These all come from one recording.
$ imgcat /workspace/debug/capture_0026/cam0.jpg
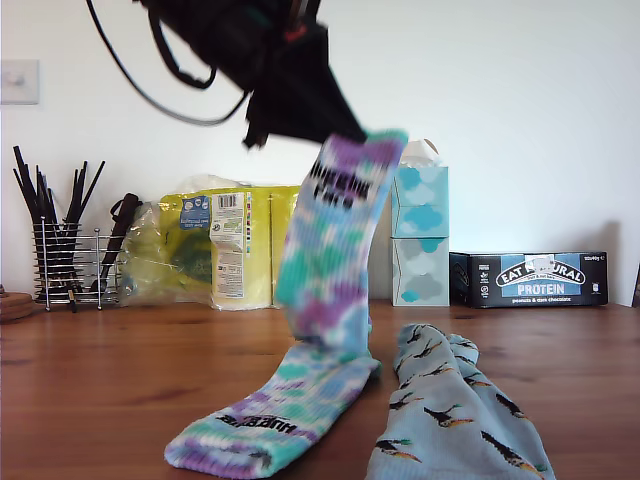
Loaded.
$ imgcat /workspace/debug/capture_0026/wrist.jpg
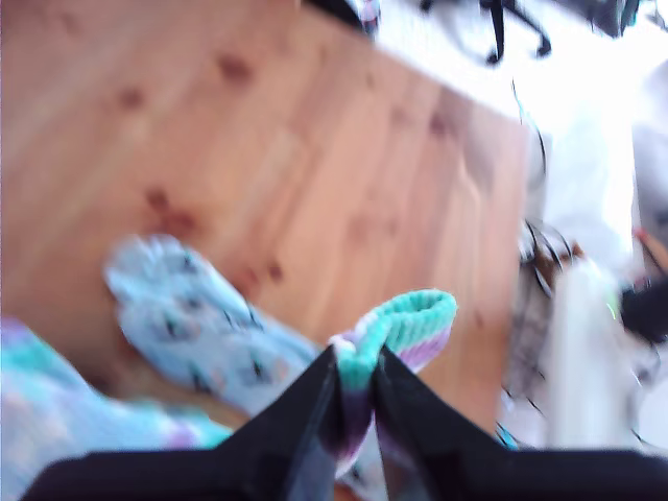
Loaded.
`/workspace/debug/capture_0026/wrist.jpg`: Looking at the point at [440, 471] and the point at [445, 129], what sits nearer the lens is the point at [440, 471].
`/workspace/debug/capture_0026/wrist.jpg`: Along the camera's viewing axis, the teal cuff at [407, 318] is 0.134 m out.
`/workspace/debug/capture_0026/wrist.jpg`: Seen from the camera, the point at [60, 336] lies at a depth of 0.278 m.
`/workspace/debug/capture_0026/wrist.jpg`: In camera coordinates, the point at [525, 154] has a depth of 0.530 m.
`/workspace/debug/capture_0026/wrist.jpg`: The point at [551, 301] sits 0.447 m from the camera.
